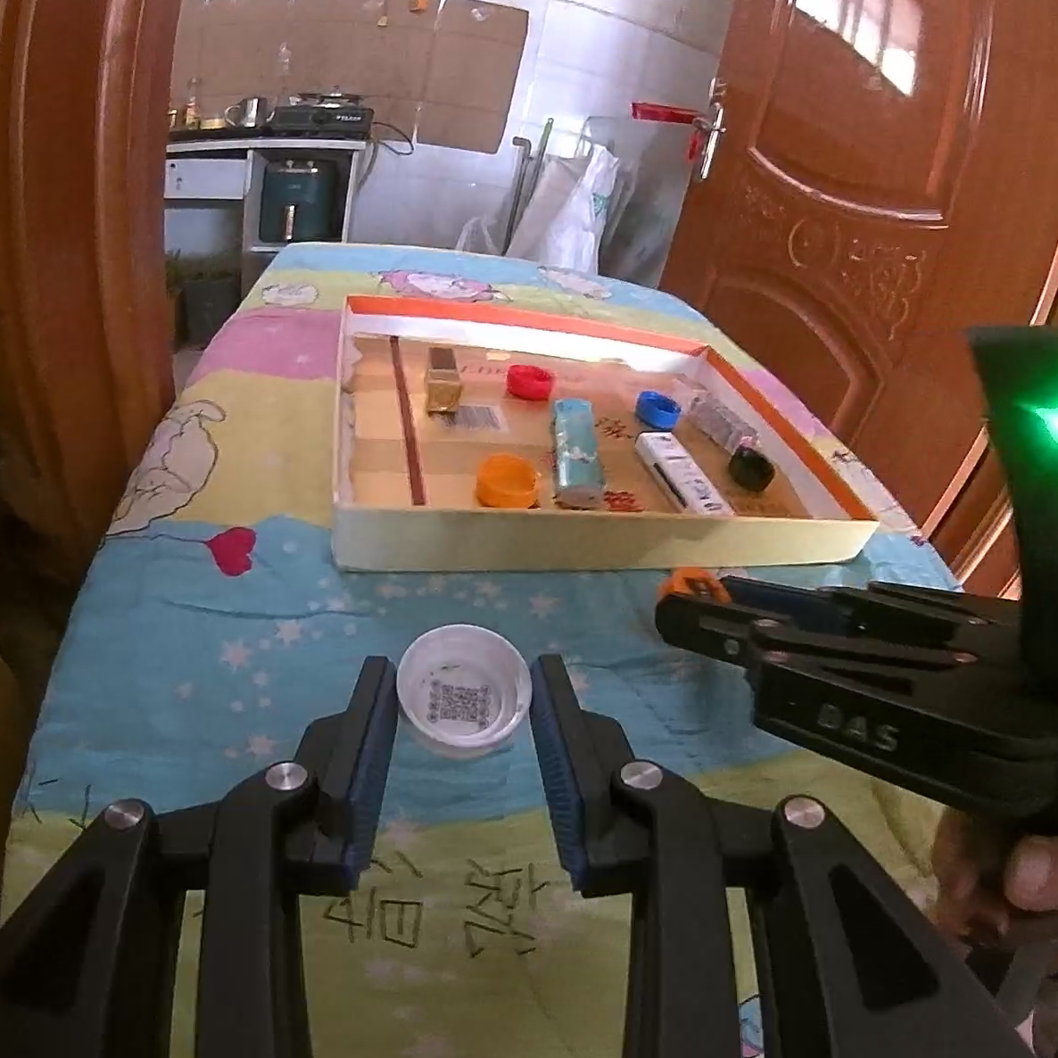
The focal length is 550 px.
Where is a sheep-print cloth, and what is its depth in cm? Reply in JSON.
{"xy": [215, 629], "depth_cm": 17.5}
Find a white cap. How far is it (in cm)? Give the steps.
Position in the image: (463, 685)
Edges: (427, 632), (500, 742)
Size in the image = √((500 − 427)² + (742 − 632)²) = 132 px
Physical size ≈ 3.0 cm
Depth = focal length × physical size ÷ size in the image = 550 × 3.0 ÷ 132 = 12.5 cm
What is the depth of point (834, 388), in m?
0.679
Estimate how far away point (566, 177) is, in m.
1.377
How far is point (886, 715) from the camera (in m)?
0.085
